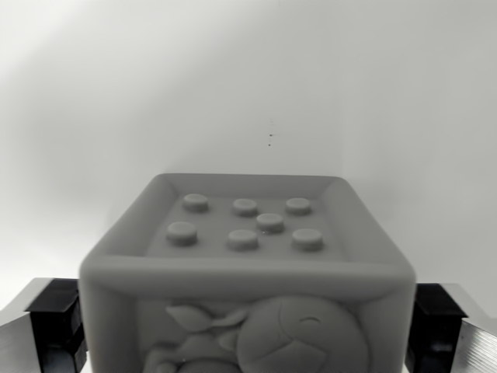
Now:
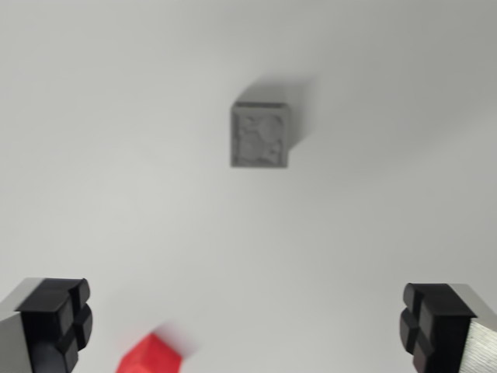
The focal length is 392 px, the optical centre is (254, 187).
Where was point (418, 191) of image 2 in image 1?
out of view
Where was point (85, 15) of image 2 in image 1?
out of view
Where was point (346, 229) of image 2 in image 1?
out of view
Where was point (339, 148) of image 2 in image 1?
out of view
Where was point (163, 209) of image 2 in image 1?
out of view
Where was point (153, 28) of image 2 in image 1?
out of view
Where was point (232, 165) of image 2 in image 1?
out of view
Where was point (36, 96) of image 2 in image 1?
out of view
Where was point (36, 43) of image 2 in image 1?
out of view
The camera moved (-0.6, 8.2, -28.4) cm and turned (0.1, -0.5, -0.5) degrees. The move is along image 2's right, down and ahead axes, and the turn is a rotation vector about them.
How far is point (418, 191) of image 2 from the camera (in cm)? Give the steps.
Match in image 1: out of view, so can't triangulate
Depth ≈ 42.5 cm
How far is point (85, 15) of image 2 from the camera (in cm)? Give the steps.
Match in image 1: out of view, so can't triangulate
Depth ≈ 37.8 cm
